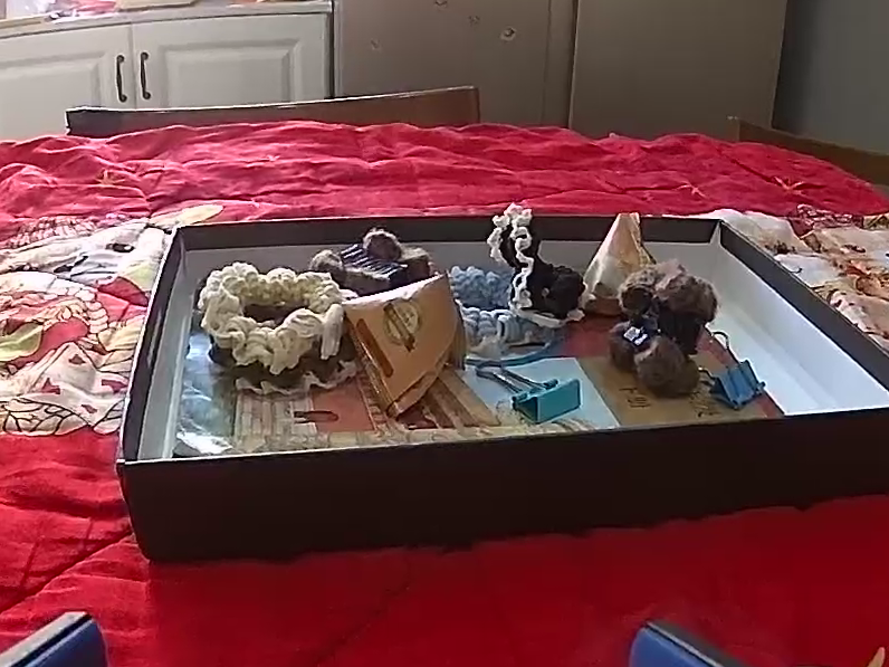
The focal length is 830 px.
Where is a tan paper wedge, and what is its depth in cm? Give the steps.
Location: (410, 339)
Edges: (392, 291), (427, 394)
Size in pixels = √((427 − 392)² + (394 − 291)²) = 109 px
Real size ≈ 4.4 cm
Depth = focal length × real size ÷ size in pixels = 830 × 4.4 ÷ 109 = 33.5 cm
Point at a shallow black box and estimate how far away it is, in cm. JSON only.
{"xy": [522, 484], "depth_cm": 27.3}
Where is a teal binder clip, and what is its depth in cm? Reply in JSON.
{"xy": [550, 397], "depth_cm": 33.8}
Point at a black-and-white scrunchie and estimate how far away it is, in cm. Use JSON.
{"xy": [523, 248], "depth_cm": 36.6}
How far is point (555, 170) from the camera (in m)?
0.67
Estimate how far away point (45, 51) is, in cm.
172.7
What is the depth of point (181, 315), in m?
0.40
